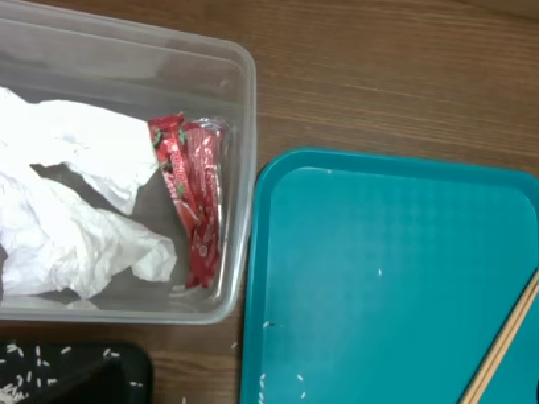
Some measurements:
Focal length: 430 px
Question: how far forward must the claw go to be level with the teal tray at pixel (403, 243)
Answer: 28.3 cm

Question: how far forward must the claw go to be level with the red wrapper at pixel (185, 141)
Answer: 26.1 cm

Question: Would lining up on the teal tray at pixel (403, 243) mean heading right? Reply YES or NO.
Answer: YES

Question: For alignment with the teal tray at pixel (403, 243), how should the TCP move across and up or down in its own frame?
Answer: 6.3 cm to the right and 11.4 cm down

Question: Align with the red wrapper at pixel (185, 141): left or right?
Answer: Left

